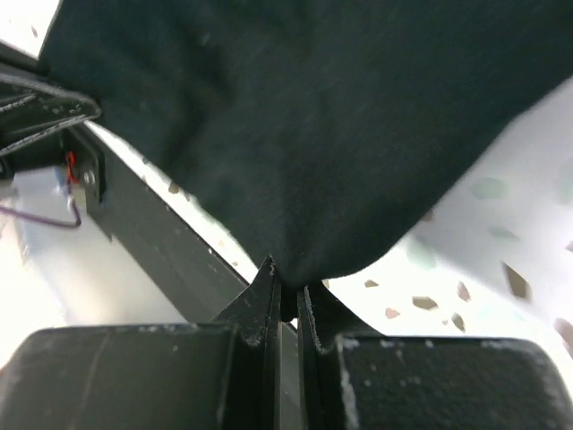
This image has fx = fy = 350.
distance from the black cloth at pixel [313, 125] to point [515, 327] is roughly 14 centimetres
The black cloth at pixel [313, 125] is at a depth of 20 centimetres.
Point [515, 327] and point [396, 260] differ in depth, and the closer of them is point [515, 327].
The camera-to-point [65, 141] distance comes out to 42 centimetres.
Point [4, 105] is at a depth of 21 centimetres.
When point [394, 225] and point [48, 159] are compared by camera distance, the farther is point [48, 159].
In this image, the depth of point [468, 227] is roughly 16 centimetres.
